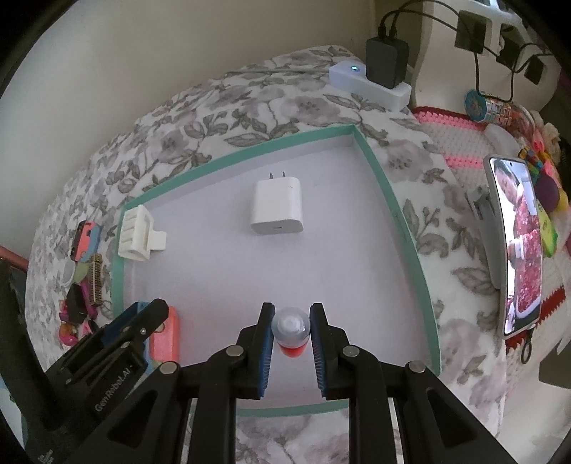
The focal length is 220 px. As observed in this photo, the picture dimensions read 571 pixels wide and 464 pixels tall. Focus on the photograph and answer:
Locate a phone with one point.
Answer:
[517,243]

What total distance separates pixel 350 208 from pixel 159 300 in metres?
0.184

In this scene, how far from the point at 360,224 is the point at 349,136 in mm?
95

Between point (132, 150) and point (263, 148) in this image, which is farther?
point (132, 150)

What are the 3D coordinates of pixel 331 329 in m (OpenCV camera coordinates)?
(0.019, 0.036, 0.094)

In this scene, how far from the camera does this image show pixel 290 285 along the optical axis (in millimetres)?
180

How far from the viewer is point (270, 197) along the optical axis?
17.8 centimetres

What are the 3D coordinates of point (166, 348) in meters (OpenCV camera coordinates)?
(-0.116, 0.092, 0.170)

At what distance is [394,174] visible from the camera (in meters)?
0.195

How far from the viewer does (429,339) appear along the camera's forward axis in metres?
0.129

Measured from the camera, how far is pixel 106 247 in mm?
252

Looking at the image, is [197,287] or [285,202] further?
[197,287]

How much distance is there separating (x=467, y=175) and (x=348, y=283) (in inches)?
8.10

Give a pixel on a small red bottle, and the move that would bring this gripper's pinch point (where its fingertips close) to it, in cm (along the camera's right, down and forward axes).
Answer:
[291, 328], offset (0.0, -0.2, -3.4)

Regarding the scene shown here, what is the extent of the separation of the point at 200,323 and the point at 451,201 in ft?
0.902

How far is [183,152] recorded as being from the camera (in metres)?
0.267

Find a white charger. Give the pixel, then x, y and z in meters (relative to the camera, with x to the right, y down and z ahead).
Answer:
[276,207], at (-0.010, -0.035, 0.174)

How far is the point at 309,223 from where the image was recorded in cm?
19.4

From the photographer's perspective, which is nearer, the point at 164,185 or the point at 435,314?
the point at 435,314

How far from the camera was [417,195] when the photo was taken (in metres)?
0.184

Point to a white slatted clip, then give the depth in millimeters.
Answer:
(137, 234), 179 millimeters
